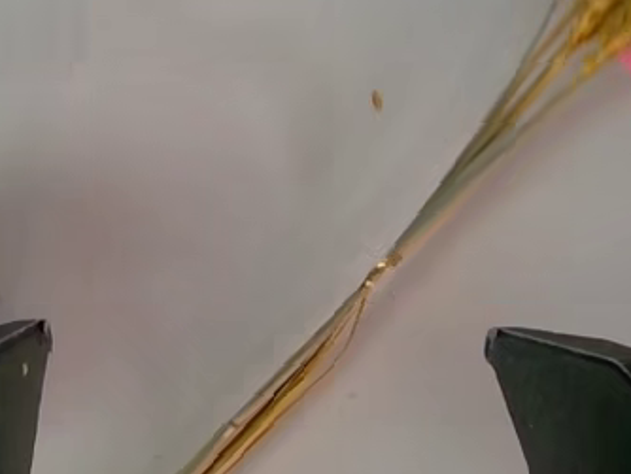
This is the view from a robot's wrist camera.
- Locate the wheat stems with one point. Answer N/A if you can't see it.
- 308,369
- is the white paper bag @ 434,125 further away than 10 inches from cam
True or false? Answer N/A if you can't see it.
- N/A
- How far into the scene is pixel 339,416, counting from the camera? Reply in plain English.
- 7.6 inches, roughly.
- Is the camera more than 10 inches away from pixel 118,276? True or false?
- false
